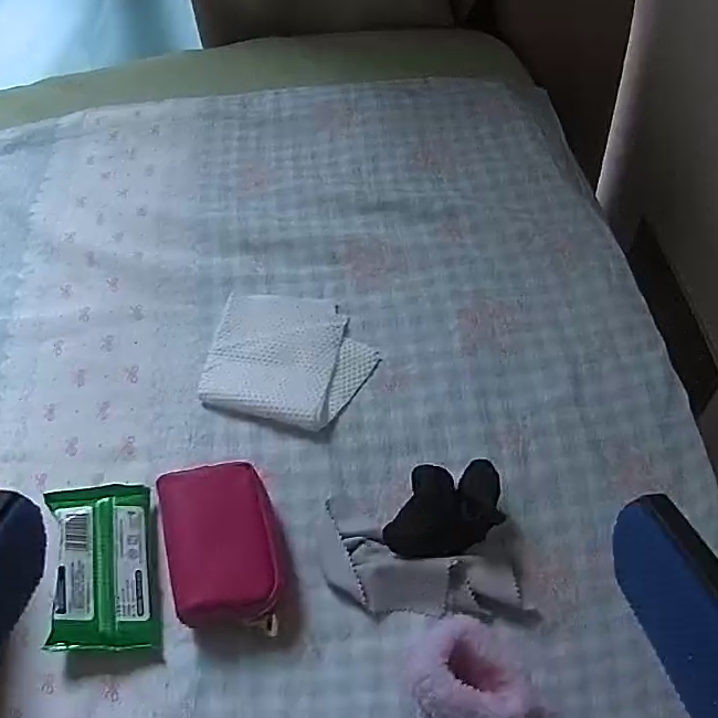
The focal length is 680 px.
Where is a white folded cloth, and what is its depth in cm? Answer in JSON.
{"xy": [285, 360], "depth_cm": 50.2}
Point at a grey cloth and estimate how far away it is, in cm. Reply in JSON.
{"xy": [408, 585], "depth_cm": 38.6}
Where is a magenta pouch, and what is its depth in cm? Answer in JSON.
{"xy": [220, 539], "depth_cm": 39.6}
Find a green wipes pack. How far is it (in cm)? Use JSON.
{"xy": [103, 572], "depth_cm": 40.1}
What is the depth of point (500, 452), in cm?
44.7
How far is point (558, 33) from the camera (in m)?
0.774
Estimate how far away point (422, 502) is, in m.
0.394
